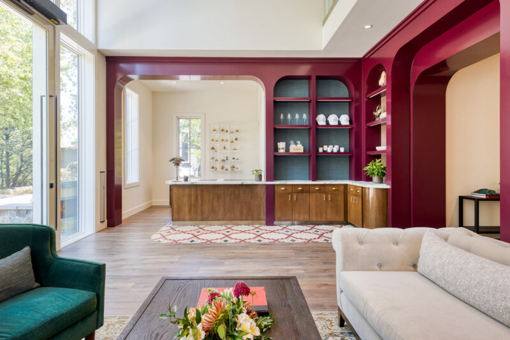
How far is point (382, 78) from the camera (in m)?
4.488
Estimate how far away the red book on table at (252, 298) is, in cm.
143.8
